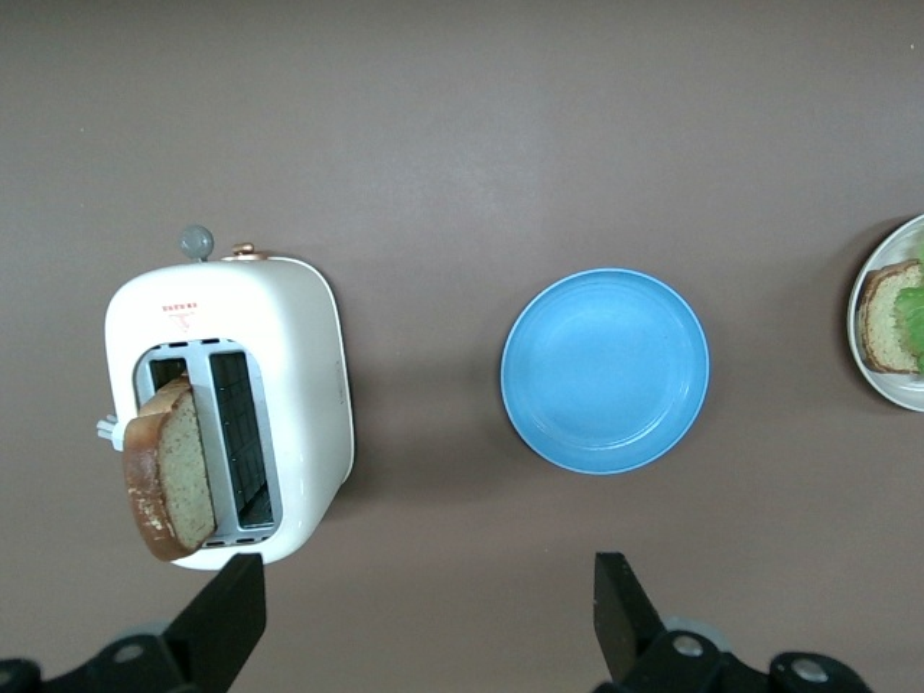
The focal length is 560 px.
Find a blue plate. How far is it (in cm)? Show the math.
Position in the image: (605, 370)
Opposite edges: (500, 372), (709, 372)
Apparent span = 709 − 500 = 209 px
Actual span ≈ 19.9 cm
Distance from the camera = focal length × actual span / apparent span = 560 × 19.9 / 209 = 53.3 cm
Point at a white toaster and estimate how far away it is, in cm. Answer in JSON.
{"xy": [305, 376], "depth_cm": 40.3}
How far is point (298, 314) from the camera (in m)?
0.411
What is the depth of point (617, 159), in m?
0.520
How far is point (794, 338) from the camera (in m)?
0.551
